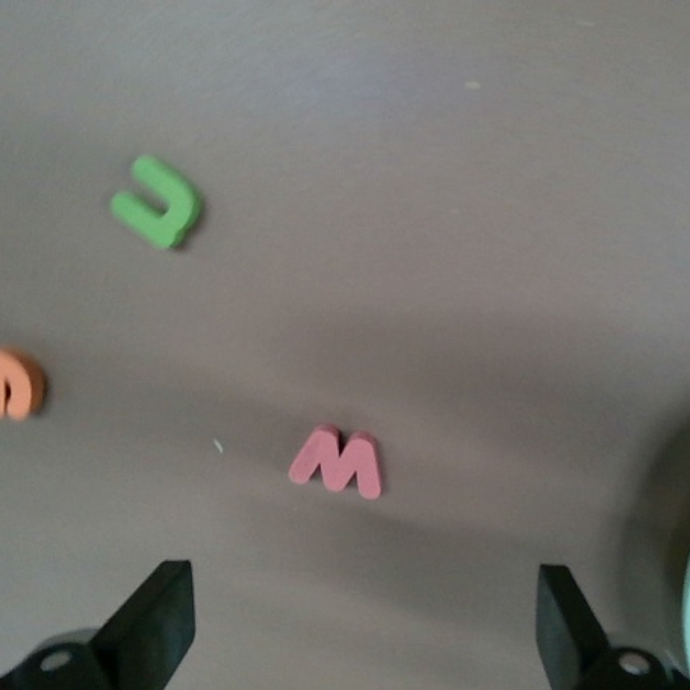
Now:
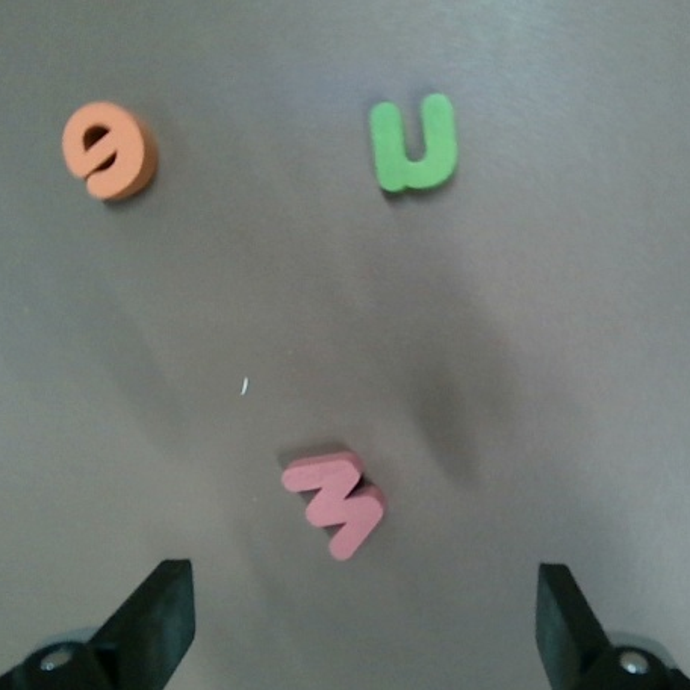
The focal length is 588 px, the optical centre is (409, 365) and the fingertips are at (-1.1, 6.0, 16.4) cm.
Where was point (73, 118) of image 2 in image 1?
out of view
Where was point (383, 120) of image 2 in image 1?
[123, 206]
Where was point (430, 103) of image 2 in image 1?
[138, 168]
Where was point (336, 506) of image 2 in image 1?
[340, 465]
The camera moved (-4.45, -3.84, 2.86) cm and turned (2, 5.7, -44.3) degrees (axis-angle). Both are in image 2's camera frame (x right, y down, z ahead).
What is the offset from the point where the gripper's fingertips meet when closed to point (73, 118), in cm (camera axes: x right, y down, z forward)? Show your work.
In image 1: out of view, so can't triangulate
Depth: about 17.2 cm
Right of the camera: about -10.0 cm
Down from the camera: about -7.3 cm
From the fingertips = (right, down, depth) - fingertips = (-10.0, -7.3, 17.2) - (-1.1, 6.0, 16.4) = (-8.9, -13.3, 0.8) cm
Between the fingers? no
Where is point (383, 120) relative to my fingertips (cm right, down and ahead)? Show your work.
In image 1: (123, 206)
Lens distortion: small
With the camera's turn undone = (123, 206) rotated by (-2, -5.7, 44.3) degrees = (252, 41)
Shift in x = 252 - 383 = -131 px
Pixels from centre = 252 - 409 = -157 px
Depth = (focal length * move right - pixels from centre * move ahead) / shift = (588 * (-4.45) - (-157) * 2.86) / (-131) = (-2616.6 - (-449.02)) / (-131) = -2167.58 / (-131) = 16.5 cm
Right of the camera = (x - centre x) * depth / focal length = (383 - 409) * 16.5 / 588 = -0.7 cm
Down from the camera = (y - centre y) * depth / focal length = (120 - 365) * 16.5 / 588 = -6.9 cm
From the fingertips = (right, down, depth) - fingertips = (-0.7, -6.9, 16.5) - (-1.1, 6.0, 16.4) = (0.4, -12.9, 0.1) cm
Between the fingers? no
